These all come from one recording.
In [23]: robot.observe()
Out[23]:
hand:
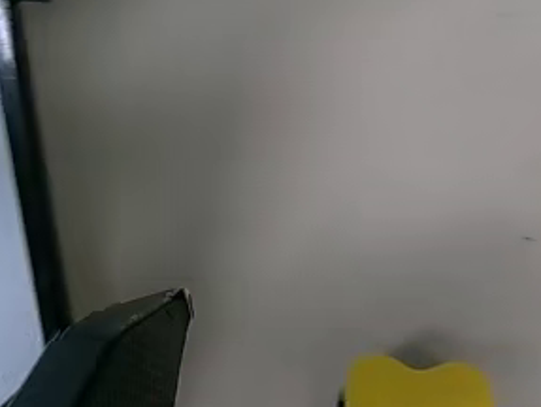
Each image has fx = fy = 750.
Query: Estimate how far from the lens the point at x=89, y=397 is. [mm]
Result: 69
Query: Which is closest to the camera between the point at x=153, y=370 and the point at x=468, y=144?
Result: point at x=153, y=370
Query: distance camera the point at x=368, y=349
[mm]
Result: 189
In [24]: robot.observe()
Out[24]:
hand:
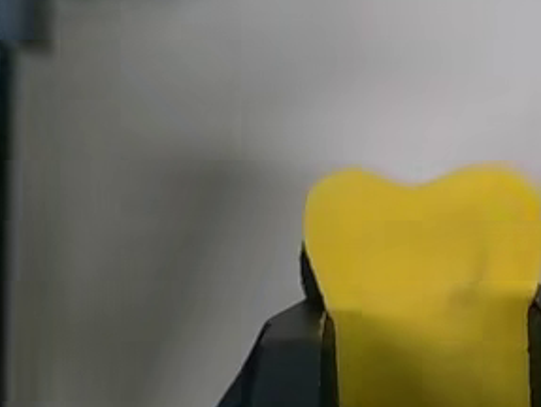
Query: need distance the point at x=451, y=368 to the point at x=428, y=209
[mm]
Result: 20
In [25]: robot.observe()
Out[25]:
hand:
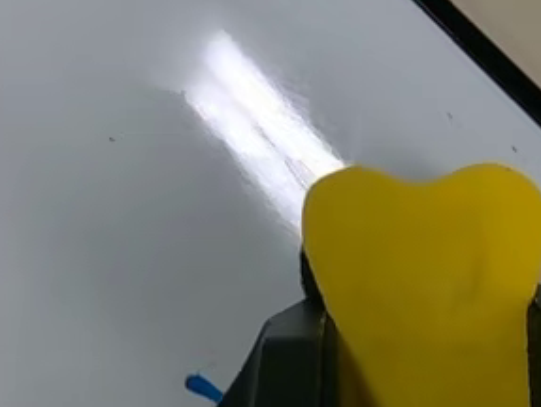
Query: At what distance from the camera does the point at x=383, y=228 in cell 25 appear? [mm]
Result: 93
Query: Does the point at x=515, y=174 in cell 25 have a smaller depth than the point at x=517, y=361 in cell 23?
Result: yes
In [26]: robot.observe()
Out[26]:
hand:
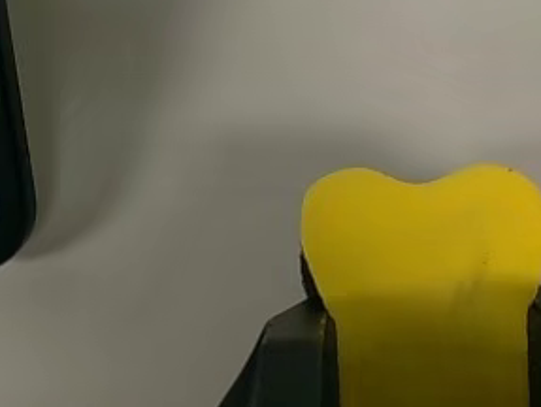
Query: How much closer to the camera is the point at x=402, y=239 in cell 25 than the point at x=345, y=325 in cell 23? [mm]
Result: 96
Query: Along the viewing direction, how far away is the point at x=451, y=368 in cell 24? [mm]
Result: 87
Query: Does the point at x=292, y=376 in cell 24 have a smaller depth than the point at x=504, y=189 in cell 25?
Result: yes
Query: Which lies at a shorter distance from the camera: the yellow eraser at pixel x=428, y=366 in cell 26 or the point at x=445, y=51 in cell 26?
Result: yellow eraser at pixel x=428, y=366 in cell 26
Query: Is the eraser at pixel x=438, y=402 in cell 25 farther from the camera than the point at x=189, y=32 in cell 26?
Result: no
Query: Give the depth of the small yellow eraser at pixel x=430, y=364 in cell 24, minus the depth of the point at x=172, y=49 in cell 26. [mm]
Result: -23
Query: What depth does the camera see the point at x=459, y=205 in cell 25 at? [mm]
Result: 93
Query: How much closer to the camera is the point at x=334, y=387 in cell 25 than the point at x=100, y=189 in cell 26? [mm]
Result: 31
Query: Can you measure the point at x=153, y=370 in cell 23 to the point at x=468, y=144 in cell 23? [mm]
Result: 116
